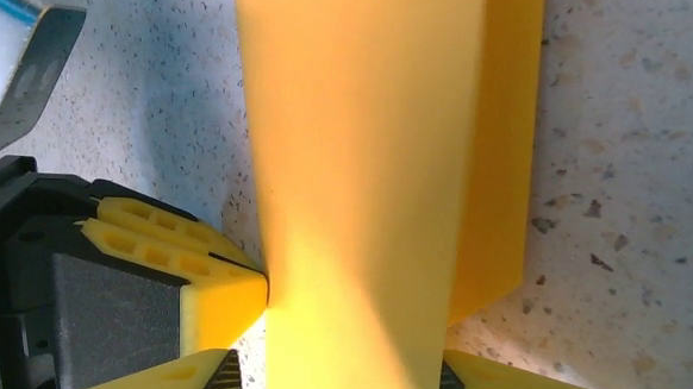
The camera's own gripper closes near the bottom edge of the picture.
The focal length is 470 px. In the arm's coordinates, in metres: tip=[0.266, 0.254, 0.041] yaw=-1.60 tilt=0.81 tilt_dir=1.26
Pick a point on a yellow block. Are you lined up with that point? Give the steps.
Yellow block: pixel (361, 2)
Spot straight below the gripper: (409, 323)
Gap right in the image ~ -0.014 m
Gap up in the image ~ 0.073 m
Image right, in the arm's axes = (cos(yaw), sin(yaw)) = (cos(-1.60), sin(-1.60)) = (-0.029, -1.000)
Image up, in the arm's axes = (-sin(yaw), cos(yaw)) = (1.000, -0.029)
Move = gap right * image right + gap up * image up = -0.014 * (-0.029, -1.000) + 0.073 * (1.000, -0.029) = (0.073, 0.012) m
Goal = tip + move = (0.266, 0.254) + (0.073, 0.012) = (0.339, 0.266) m
Distance to move = sqrt(0.073**2 + 0.012**2) = 0.074 m
Lined up (within 0.02 m)? 0.074 >= 0.02, so no
